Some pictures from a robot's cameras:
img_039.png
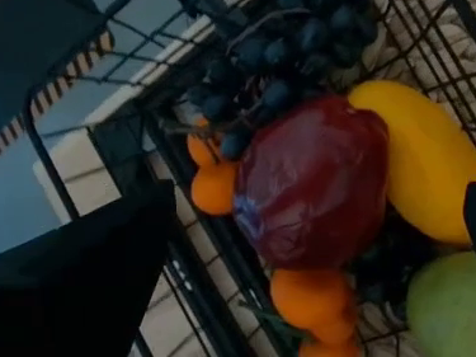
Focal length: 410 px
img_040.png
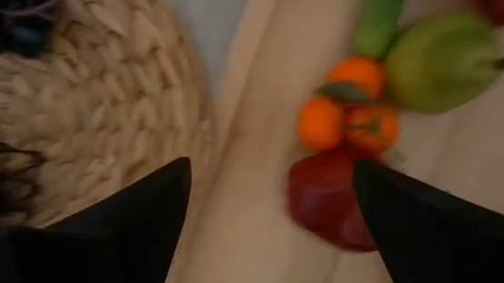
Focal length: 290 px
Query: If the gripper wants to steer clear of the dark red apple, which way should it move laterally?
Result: Left.
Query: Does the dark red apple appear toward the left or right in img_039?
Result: Right.
